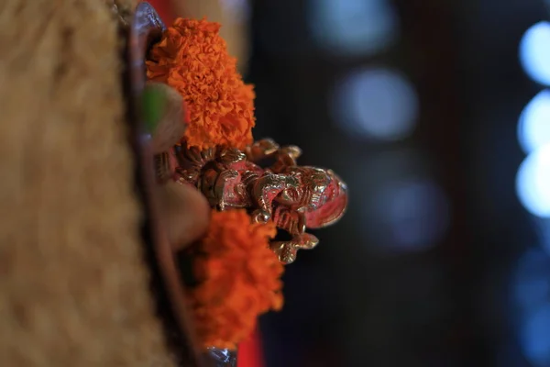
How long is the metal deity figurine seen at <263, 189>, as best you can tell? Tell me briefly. Best guess, 7.2 centimeters.
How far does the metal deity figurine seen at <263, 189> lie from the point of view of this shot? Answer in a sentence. It's about 27.9 centimeters away.
